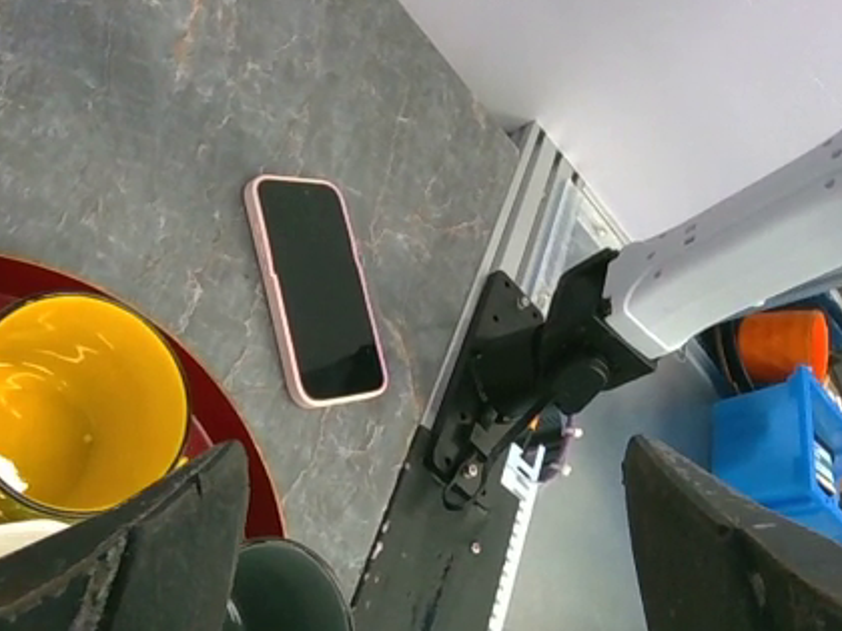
Work out how long the phone at (x=315, y=289) is.
That's around 15.3 centimeters.
Which is nearer to us in this shot, the phone at (x=315, y=289) or the yellow cup at (x=53, y=413)?
Should be the yellow cup.
